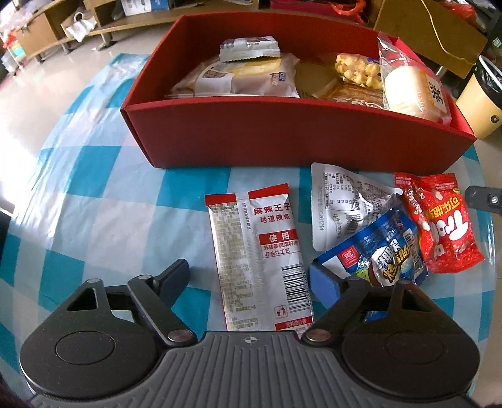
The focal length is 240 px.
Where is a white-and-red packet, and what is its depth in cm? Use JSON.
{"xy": [260, 257], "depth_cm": 15.1}
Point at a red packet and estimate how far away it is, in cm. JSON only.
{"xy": [445, 226], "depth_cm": 14.9}
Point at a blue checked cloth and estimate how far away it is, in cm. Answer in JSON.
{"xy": [94, 195], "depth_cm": 17.5}
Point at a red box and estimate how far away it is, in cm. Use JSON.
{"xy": [282, 126], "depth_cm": 13.9}
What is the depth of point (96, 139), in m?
0.198
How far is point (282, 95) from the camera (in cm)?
14.5
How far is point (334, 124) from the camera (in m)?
0.135
